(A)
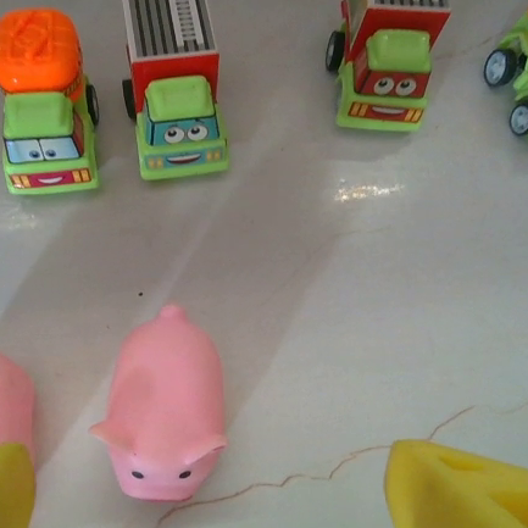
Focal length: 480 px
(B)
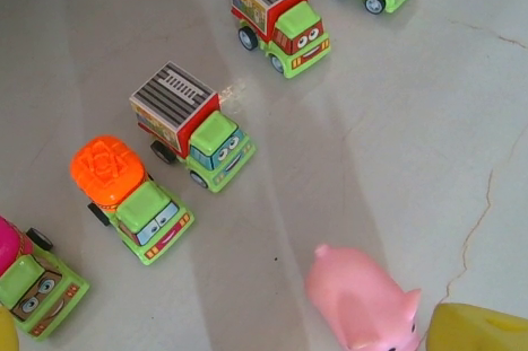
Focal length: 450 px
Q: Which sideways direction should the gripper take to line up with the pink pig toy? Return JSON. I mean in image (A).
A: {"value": "left"}
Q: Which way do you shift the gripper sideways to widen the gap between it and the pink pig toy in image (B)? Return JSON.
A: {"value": "left"}
